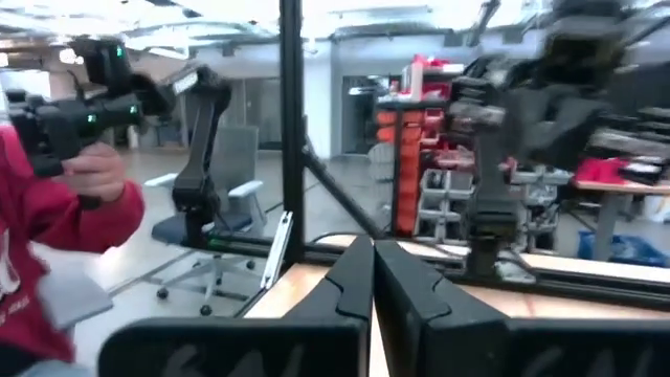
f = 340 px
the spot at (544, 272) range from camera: 0.61 m
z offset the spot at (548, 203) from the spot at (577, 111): 1.69 m
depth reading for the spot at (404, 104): 2.47 m
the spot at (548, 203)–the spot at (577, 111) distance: 1.99 m
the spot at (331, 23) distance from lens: 4.73 m
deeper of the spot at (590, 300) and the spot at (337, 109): the spot at (337, 109)
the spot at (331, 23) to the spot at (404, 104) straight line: 2.90 m
